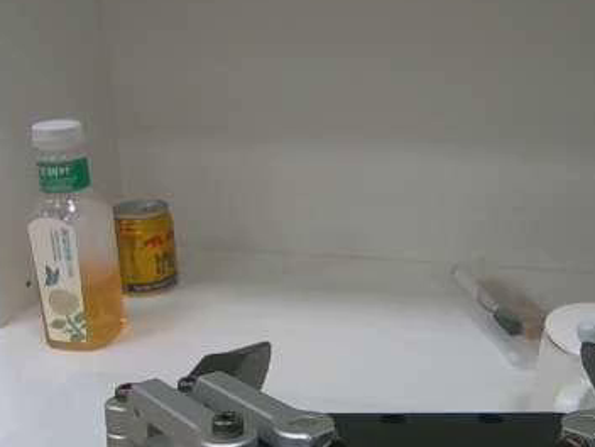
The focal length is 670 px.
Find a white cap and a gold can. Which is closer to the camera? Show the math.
White cap: pixel (54, 134), depth ≈ 55.7 cm
Gold can: pixel (144, 219), depth ≈ 69.1 cm
Compare the depths: 55.7 < 69.1
Closer: white cap
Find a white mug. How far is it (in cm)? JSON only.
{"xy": [562, 388], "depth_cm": 42.6}
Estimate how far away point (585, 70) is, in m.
0.717
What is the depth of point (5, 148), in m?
0.636
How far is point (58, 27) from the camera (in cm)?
70.0
